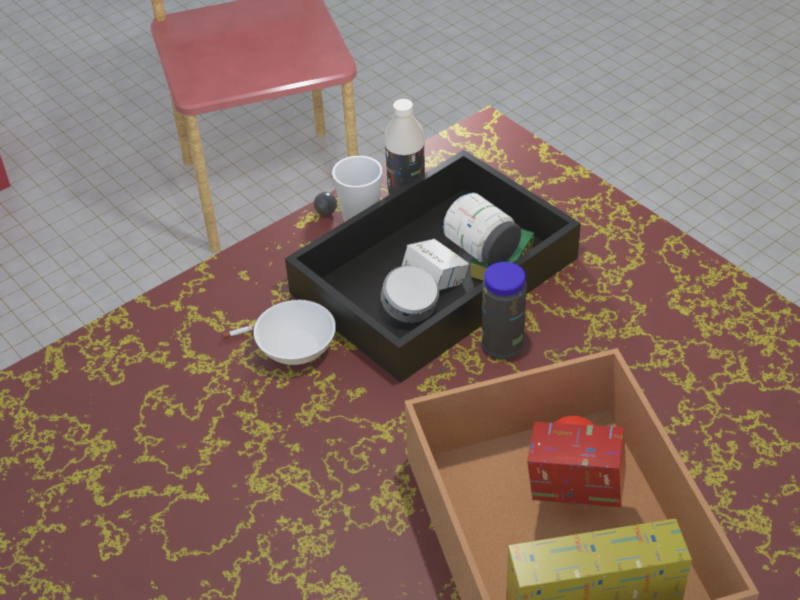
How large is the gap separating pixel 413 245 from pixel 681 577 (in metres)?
0.719

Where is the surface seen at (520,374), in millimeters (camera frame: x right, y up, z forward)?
(160, -99, 1679)

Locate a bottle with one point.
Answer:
(403, 147)

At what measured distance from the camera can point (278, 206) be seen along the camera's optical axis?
335.3 cm

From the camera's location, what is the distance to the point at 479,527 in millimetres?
1648

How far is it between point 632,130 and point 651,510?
2.043 metres

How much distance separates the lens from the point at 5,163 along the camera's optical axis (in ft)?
11.575

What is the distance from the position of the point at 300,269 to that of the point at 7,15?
8.516 ft

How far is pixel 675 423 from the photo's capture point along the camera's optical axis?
1.764 metres

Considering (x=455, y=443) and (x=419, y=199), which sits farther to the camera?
(x=419, y=199)

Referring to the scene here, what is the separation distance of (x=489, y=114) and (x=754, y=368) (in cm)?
72.3

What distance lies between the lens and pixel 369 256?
6.649 feet

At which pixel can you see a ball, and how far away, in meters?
(325,203), 2.077 meters

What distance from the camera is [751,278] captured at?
1963 mm

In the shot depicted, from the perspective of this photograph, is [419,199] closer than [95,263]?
Yes

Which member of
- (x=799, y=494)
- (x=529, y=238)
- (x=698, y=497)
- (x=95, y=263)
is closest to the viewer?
(x=698, y=497)

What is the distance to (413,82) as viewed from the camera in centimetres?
373.3

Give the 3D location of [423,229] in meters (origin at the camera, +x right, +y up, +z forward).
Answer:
(0.038, 0.115, 2.068)

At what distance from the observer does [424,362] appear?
72.87 inches
